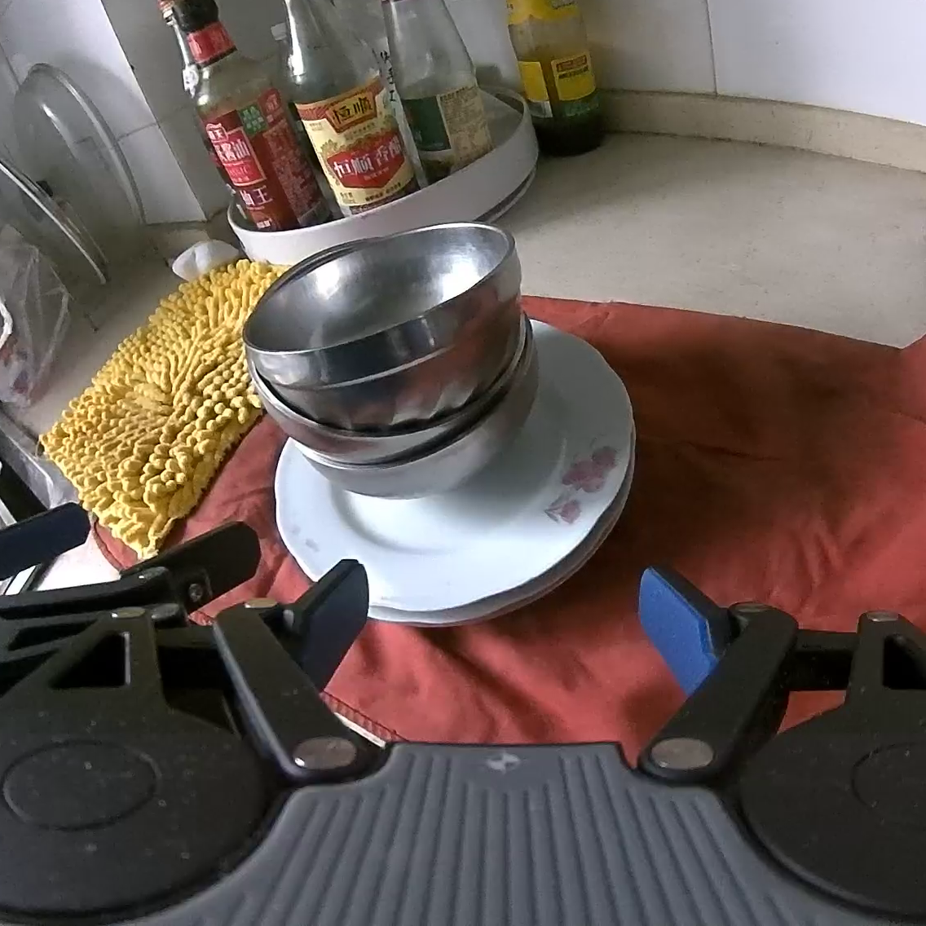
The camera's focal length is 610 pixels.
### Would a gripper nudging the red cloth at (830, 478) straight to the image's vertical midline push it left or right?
Left

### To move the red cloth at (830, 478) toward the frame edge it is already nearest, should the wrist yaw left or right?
Left

